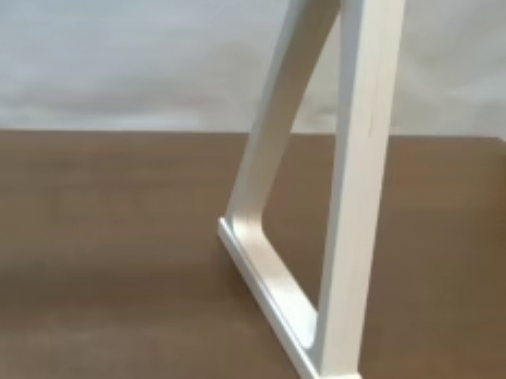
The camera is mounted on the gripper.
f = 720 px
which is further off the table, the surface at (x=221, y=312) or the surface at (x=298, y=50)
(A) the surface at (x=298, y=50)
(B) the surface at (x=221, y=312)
A
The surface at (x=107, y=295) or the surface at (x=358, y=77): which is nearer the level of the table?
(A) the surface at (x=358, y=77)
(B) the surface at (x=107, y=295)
B
